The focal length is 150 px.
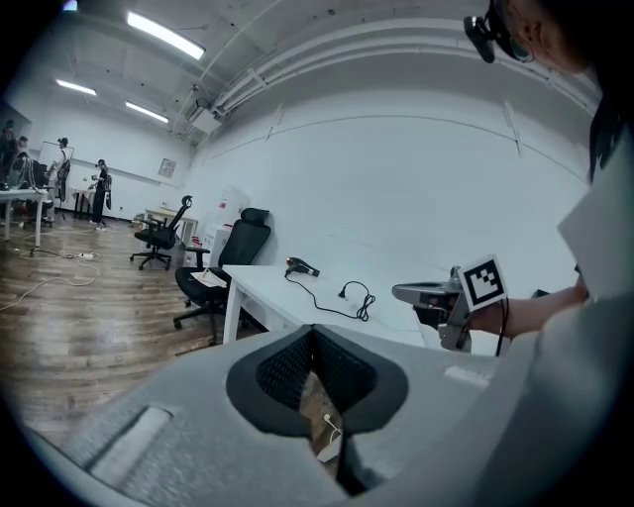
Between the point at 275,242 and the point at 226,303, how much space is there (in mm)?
810

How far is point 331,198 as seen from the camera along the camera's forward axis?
1091mm

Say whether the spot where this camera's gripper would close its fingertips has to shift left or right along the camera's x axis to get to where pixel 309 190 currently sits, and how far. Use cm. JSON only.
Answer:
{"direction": "left", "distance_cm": 6.2}

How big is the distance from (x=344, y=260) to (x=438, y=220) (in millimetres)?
647

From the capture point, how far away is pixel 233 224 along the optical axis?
155.2cm

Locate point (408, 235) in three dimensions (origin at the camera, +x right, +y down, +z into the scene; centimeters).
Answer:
(55.9, -10.0, 81.6)

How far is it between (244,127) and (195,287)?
2755mm

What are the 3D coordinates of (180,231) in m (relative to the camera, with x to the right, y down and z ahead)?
(-3.442, -0.523, 3.029)

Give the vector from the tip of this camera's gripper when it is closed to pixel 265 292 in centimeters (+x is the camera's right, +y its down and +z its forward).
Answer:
(-20.0, 10.4, 43.7)

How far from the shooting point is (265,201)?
4.784ft

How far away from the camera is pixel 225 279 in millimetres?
1188

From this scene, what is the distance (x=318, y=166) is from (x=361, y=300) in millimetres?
1095

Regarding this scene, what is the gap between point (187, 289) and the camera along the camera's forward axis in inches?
33.85

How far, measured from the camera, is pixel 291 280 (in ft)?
2.583

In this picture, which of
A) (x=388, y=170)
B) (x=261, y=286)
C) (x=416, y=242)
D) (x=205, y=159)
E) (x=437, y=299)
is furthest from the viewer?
(x=205, y=159)

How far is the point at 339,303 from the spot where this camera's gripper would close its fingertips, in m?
0.567

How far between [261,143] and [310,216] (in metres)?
1.441

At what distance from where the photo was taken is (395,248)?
0.849 m

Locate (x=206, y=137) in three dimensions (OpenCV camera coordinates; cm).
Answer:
(-319.3, -335.4, 313.2)

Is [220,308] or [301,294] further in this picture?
[220,308]

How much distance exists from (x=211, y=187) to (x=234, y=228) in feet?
5.444

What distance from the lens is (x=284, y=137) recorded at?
1.445m

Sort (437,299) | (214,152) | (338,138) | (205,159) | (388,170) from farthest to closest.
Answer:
(205,159) > (214,152) > (338,138) > (388,170) > (437,299)

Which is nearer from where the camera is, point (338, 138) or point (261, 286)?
point (261, 286)

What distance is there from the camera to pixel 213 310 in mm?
1134

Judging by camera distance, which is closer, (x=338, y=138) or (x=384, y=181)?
(x=384, y=181)

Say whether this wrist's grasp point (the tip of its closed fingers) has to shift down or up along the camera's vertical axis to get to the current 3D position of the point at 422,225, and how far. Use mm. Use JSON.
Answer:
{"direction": "up", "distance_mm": 212}
